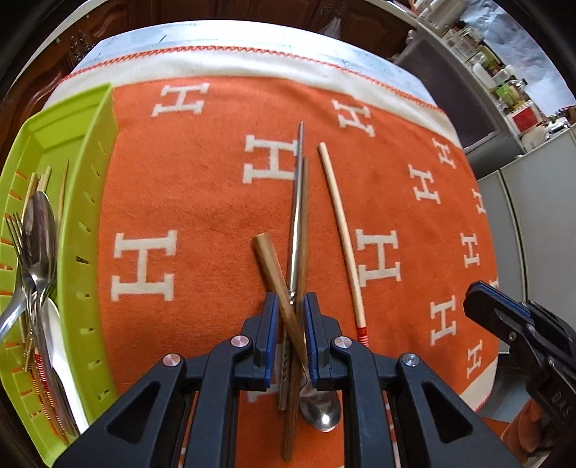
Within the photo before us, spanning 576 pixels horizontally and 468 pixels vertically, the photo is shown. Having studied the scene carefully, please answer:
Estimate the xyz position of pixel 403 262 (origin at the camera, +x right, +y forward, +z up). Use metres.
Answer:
(0.102, 0.175, -0.016)

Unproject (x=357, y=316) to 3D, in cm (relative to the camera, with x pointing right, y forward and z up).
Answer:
(5.1, 14.8, -5.2)

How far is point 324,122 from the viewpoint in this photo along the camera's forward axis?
0.608 ft

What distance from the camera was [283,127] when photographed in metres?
0.171

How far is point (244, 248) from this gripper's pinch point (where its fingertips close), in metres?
0.043

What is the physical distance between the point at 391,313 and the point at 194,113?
0.233m

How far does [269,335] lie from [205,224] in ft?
0.277

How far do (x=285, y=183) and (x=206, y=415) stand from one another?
0.149m

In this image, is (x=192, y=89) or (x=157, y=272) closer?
(x=157, y=272)

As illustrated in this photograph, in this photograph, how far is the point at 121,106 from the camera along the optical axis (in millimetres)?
132

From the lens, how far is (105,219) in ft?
0.378

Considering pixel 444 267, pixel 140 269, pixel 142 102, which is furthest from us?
pixel 444 267

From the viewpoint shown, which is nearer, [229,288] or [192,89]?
[229,288]

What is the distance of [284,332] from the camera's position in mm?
132

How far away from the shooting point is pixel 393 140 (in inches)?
8.33

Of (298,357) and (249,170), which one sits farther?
(249,170)

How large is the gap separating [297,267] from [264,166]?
0.255 feet

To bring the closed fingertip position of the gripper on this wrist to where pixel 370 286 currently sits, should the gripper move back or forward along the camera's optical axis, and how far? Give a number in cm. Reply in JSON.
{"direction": "forward", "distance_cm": 2.9}

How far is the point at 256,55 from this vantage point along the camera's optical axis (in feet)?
0.619

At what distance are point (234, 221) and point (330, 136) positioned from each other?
0.390 feet

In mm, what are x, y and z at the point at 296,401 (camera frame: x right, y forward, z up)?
(7, 122, -105)

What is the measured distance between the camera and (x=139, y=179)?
0.421 ft

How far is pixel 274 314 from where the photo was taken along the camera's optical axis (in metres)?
0.100

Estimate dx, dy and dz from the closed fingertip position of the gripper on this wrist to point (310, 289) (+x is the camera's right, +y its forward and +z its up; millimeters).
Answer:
(16, 16, 5)

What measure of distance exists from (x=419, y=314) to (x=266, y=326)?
15.5 centimetres

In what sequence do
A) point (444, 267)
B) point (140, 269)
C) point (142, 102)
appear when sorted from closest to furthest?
1. point (140, 269)
2. point (142, 102)
3. point (444, 267)

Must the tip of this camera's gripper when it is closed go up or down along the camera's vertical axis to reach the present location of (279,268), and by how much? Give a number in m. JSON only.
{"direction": "up", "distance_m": 0.020}
